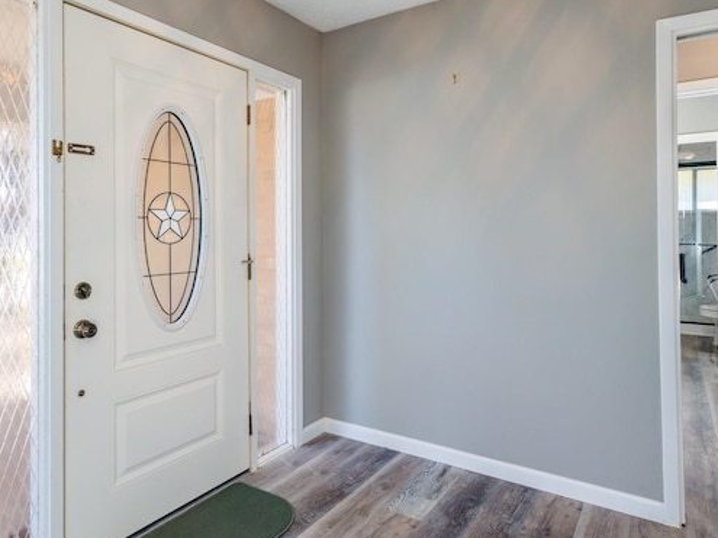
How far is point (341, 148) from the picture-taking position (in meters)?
3.13

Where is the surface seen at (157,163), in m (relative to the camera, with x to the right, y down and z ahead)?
(-0.93, -0.49, 2.14)

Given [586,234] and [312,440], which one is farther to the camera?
[312,440]

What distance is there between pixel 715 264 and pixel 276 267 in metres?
6.06

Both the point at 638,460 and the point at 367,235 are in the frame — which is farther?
the point at 367,235

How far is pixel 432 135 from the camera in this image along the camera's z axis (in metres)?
2.79

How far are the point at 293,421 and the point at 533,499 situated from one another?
1417mm

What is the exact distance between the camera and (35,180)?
5.66 feet

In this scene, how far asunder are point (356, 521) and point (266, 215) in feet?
5.79

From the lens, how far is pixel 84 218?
187 centimetres

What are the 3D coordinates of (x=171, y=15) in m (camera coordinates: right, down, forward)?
(-0.88, -1.20, 2.15)

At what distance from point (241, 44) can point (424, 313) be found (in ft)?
6.11

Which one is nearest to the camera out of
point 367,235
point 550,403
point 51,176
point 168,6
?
point 51,176

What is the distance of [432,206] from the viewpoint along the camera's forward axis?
9.25ft

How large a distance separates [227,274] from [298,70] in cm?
141

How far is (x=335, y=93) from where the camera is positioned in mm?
3130

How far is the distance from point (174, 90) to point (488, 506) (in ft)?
8.29

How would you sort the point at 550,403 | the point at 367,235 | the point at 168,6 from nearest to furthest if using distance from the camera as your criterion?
the point at 168,6, the point at 550,403, the point at 367,235

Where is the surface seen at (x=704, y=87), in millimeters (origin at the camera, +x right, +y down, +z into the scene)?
(2180, -1154, 3060)

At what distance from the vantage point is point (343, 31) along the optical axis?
307 cm

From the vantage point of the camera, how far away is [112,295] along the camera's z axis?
6.52 feet

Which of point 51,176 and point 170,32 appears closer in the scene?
point 51,176

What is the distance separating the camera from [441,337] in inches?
112
